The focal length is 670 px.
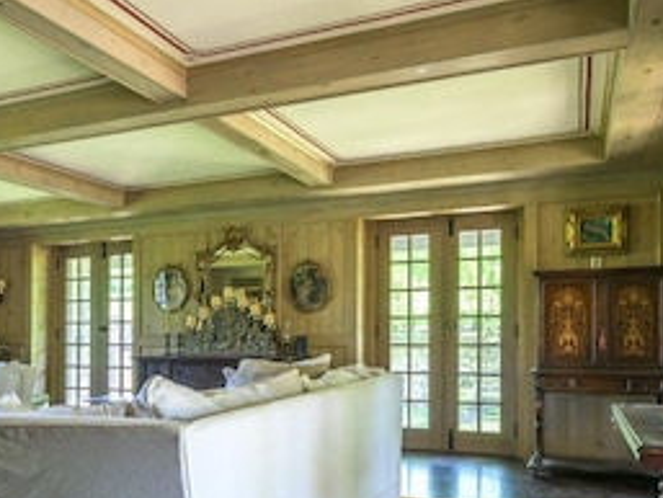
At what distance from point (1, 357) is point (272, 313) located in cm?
366

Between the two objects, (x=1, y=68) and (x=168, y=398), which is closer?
(x=168, y=398)

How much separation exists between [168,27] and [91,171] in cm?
330

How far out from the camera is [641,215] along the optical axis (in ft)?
18.6

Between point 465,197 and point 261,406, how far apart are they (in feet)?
13.2

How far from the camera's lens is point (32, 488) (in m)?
2.13

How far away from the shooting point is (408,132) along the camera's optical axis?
5.26 metres

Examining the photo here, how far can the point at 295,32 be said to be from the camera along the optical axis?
3433 mm

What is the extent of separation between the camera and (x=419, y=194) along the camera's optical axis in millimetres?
6270

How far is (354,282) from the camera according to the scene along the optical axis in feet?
21.0

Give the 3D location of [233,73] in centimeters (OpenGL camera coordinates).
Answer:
(-54, 91, -371)

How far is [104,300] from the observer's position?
7.71 metres

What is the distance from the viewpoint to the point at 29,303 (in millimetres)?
7840

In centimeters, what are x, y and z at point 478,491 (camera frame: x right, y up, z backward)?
(103, -174, -468)

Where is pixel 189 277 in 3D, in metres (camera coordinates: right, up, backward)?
(-1.54, -0.33, -7.06)

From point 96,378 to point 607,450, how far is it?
544cm

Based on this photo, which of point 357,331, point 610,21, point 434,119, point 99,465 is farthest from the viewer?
point 357,331

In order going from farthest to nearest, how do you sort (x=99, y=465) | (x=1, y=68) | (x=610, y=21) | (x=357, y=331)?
1. (x=357, y=331)
2. (x=1, y=68)
3. (x=610, y=21)
4. (x=99, y=465)

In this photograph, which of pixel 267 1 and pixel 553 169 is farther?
pixel 553 169

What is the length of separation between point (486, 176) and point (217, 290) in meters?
2.92

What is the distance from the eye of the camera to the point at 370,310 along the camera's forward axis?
6561 mm

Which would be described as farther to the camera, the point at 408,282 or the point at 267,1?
the point at 408,282

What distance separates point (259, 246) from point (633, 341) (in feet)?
11.4
